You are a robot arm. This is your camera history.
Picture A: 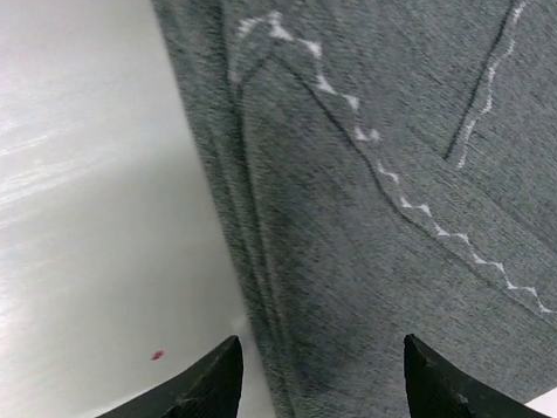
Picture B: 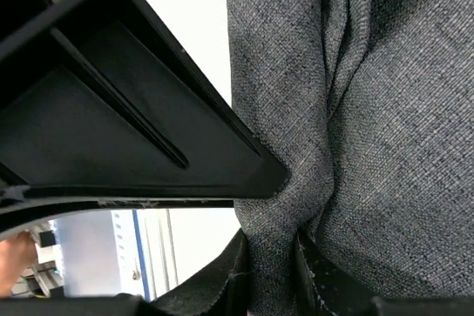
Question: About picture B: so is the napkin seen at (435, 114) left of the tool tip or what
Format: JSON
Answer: {"result": false}

